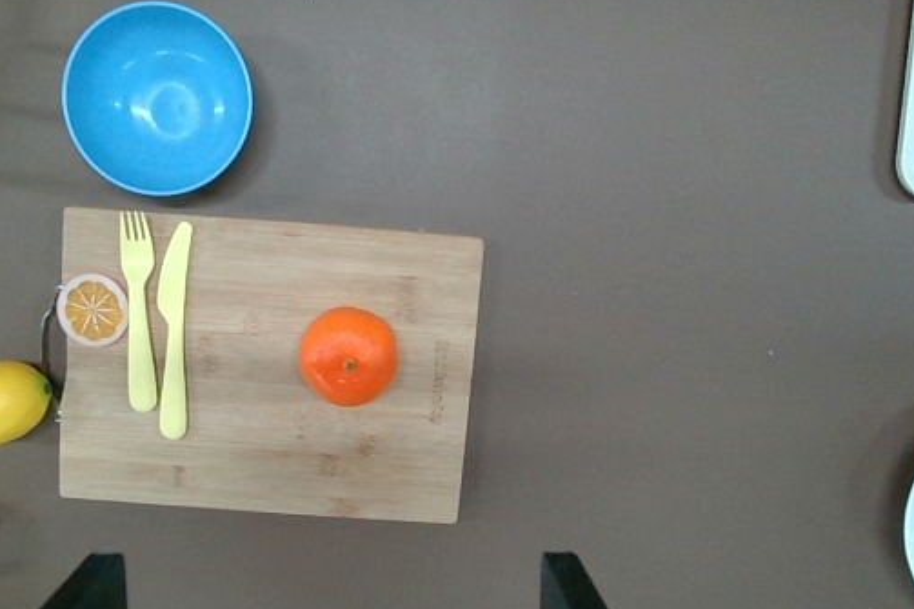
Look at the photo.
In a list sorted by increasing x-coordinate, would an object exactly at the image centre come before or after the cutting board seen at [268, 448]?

After

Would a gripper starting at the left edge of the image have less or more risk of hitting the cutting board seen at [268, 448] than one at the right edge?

More

